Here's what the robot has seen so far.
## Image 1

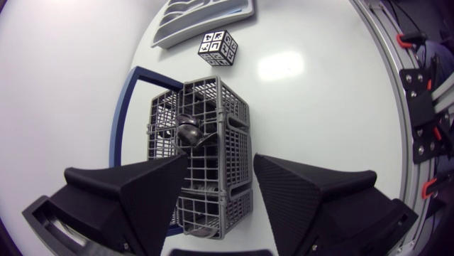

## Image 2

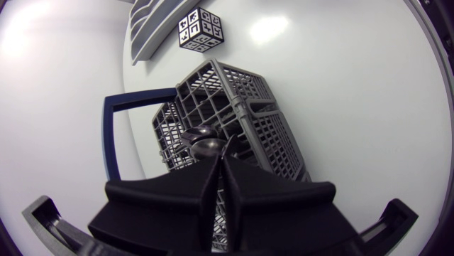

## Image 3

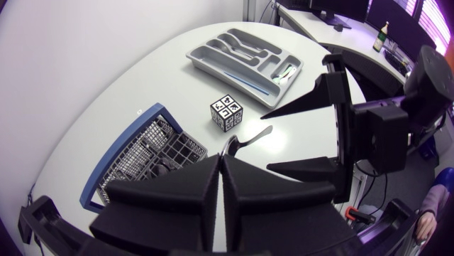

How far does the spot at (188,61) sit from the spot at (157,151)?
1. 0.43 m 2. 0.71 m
1.
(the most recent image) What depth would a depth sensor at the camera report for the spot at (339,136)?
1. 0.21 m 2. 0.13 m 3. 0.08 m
2.
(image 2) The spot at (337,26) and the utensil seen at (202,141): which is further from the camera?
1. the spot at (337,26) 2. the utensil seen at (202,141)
1.
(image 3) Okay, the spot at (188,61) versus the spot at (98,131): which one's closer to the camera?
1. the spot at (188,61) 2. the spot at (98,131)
2.
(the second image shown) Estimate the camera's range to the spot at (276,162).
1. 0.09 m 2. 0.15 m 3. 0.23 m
2.
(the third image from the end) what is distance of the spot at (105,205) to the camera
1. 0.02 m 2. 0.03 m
2.
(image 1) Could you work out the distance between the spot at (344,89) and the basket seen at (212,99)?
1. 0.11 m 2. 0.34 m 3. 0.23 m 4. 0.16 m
3.
